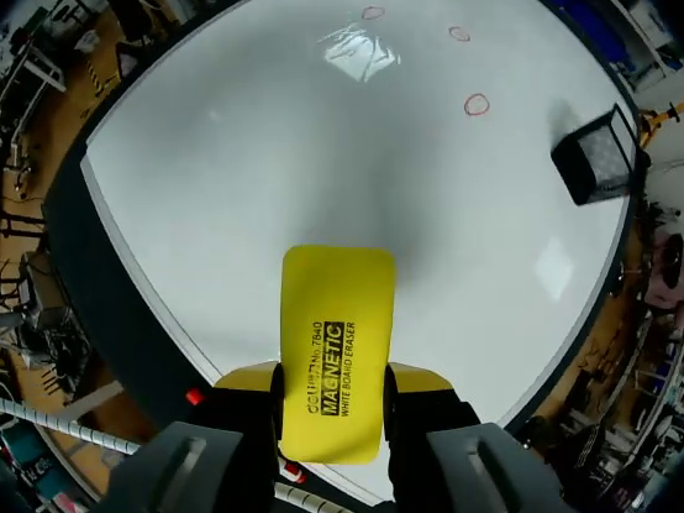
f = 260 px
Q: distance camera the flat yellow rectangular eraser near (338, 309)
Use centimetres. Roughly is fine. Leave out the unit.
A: 10
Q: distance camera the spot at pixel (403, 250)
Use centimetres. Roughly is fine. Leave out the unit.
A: 20
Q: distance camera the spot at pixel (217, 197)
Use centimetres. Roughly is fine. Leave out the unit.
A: 19
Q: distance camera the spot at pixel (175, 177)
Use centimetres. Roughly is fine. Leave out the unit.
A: 19
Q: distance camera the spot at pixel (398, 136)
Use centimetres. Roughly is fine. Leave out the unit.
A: 20
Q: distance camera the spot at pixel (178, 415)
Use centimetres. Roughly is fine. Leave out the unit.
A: 19
